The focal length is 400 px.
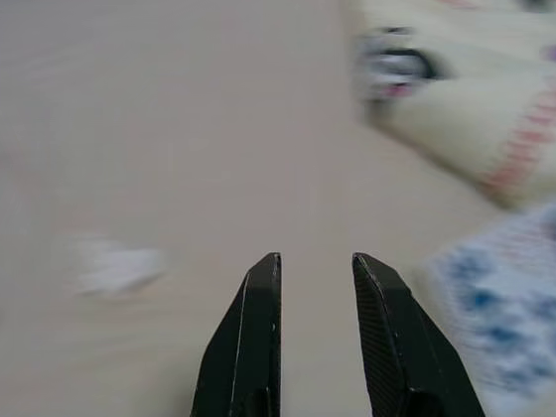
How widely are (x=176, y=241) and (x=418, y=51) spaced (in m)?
0.40

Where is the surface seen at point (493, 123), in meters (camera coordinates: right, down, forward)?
(0.237, -0.093, 0.439)

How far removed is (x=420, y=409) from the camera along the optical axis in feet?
0.22

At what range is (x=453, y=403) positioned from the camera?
0.208 ft

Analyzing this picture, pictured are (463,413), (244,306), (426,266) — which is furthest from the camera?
(426,266)

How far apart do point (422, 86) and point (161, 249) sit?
0.36 m

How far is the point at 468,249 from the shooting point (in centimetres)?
38.0

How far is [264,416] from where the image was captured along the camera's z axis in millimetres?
68

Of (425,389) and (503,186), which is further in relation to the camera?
(503,186)

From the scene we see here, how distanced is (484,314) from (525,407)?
8.4 centimetres

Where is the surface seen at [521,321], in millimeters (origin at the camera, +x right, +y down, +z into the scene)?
(223, 103, 364)

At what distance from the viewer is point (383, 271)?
97 millimetres

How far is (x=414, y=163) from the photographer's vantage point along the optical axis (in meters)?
0.50

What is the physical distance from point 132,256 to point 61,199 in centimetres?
11.9

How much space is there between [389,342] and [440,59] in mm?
545

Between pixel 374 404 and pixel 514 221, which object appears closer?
pixel 374 404

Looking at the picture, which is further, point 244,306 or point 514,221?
point 514,221

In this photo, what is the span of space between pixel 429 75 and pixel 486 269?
0.858 ft

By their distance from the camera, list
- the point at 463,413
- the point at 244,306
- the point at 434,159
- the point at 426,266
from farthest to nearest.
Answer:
the point at 434,159 → the point at 426,266 → the point at 244,306 → the point at 463,413

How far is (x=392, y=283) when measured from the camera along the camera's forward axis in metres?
0.09

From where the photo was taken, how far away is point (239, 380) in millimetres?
68

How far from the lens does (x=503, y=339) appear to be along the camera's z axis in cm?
35.6

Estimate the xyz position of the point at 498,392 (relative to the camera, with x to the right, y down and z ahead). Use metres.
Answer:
(0.191, 0.159, 0.343)
